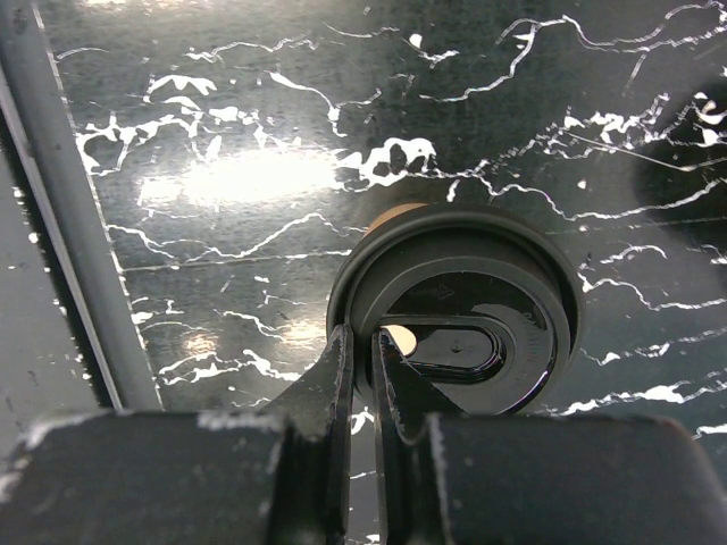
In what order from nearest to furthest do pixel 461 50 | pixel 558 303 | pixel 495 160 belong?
1. pixel 558 303
2. pixel 461 50
3. pixel 495 160

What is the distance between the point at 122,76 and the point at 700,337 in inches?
15.50

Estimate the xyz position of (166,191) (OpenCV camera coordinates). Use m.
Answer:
(-0.120, -0.051, 0.263)

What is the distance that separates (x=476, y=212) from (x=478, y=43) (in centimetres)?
14.8

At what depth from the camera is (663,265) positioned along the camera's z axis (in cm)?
27.9

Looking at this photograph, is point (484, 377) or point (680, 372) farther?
point (680, 372)

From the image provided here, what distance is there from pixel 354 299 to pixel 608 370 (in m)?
0.24

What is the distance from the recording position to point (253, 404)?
1.038ft

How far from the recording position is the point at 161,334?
11.68 inches

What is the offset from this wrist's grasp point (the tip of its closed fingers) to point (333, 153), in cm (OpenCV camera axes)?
(-1.8, -9.0, 10.6)

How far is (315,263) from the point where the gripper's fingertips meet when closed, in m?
0.14

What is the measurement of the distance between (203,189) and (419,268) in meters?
0.18

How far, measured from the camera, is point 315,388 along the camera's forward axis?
92 millimetres

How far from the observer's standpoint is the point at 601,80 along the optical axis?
0.24 m

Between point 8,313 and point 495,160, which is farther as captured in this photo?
point 8,313

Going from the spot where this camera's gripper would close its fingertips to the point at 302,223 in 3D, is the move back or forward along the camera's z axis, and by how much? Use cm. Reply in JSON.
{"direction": "forward", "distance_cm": 12.0}

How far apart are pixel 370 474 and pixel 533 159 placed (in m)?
0.25

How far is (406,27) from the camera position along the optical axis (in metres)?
0.23

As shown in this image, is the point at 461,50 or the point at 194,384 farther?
the point at 194,384

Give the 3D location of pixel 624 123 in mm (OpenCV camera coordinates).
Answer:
(145, -87, 249)

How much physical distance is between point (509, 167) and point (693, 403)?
225 millimetres

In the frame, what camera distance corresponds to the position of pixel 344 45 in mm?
235

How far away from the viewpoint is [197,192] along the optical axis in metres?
0.26

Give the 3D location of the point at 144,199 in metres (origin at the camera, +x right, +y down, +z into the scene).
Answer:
(-0.133, -0.047, 0.264)

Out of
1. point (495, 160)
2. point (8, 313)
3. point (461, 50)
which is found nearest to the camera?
point (461, 50)

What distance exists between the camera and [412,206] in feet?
0.86

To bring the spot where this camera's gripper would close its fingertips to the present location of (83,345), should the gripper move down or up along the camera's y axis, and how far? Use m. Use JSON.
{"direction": "down", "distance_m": 0.027}
